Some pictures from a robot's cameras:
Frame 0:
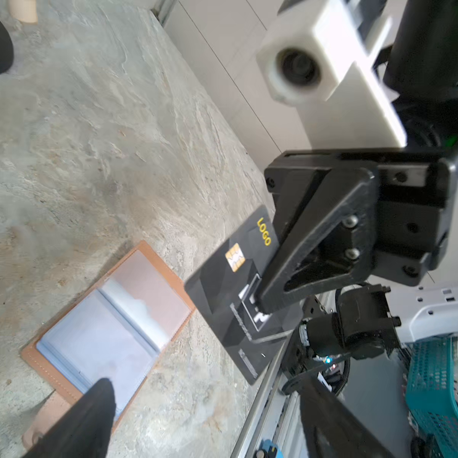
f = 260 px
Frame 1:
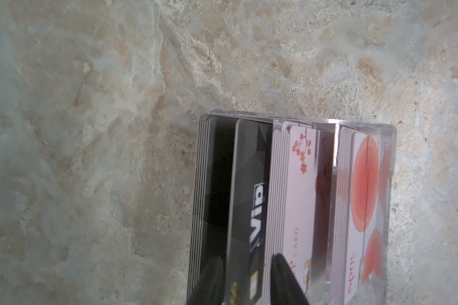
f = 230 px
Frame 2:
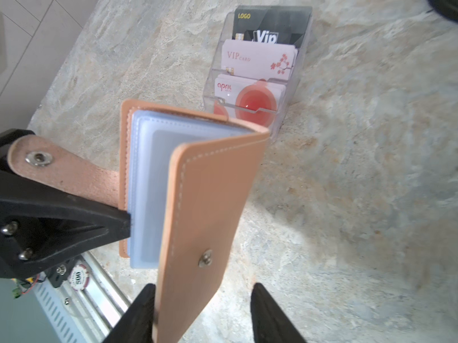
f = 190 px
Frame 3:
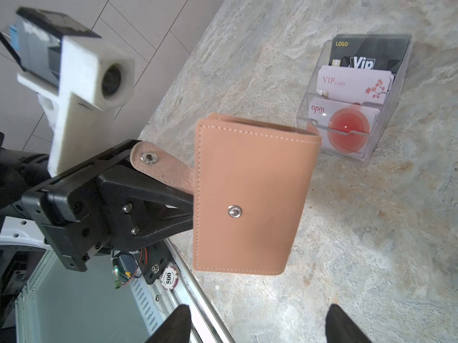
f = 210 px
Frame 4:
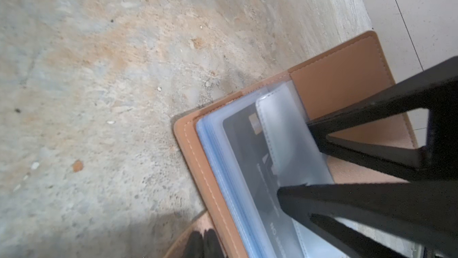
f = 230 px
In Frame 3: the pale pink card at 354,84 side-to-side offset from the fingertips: Right 0.12 metres
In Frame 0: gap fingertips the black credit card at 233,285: 0.04 metres
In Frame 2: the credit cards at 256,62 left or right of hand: Right
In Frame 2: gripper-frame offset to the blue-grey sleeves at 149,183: Left 0.03 metres, up 0.04 metres and forward 0.03 metres
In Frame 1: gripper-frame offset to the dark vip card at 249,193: Right 0.00 metres, up 0.02 metres and forward 0.02 metres
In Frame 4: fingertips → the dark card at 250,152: 0.05 metres
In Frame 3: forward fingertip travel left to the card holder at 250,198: 0.06 metres
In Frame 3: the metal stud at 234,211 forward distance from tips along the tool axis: 0.06 metres
